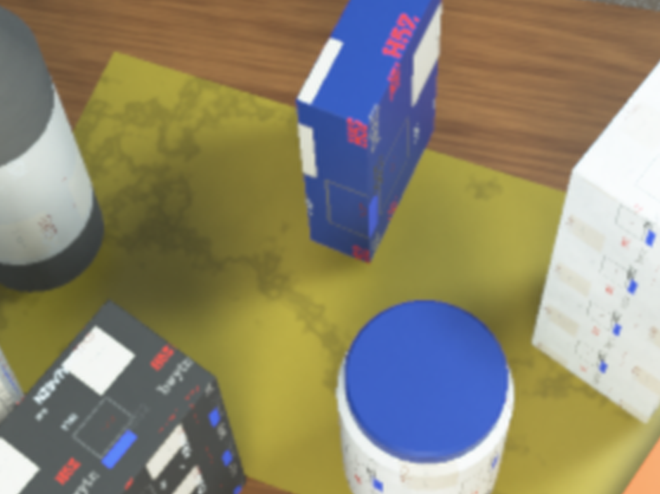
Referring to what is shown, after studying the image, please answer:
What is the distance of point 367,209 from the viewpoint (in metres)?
0.80

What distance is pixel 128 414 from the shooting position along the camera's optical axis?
2.152 ft

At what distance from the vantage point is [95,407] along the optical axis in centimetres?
65.8

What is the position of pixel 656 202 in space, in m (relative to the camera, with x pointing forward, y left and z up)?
(0.640, -0.139, 0.019)

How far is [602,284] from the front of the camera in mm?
720

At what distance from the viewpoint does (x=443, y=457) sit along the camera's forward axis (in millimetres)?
685

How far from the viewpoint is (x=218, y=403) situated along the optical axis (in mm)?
687

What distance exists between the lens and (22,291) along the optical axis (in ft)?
2.83

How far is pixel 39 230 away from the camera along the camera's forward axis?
79.7cm

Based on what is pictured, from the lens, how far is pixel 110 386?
66.1cm
